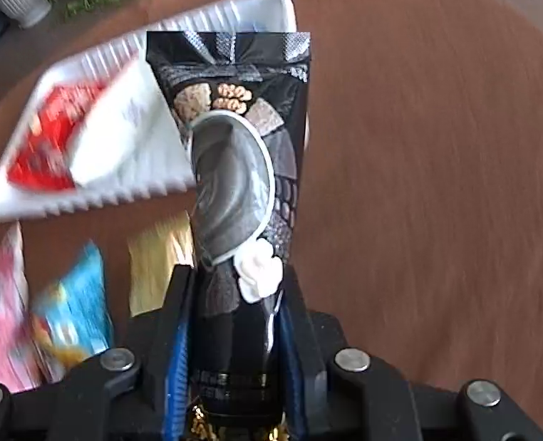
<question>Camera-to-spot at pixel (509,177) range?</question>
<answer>8.4 inches.</answer>
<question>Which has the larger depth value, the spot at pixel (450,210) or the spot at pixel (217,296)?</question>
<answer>The spot at pixel (450,210).</answer>
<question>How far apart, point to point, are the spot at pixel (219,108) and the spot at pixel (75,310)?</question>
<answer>6.7 inches.</answer>
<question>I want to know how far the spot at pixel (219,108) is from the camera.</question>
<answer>3.9 inches.</answer>
